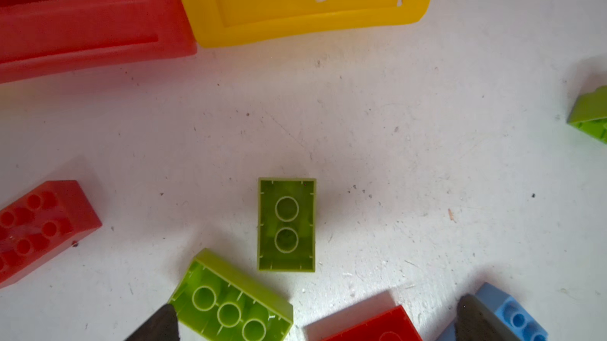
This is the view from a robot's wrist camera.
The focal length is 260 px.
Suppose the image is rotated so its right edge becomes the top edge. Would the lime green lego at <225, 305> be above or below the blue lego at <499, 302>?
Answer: Below
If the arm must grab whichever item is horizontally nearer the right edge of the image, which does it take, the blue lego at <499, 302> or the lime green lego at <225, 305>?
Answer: The blue lego
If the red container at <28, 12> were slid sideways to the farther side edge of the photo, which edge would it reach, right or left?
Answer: Right
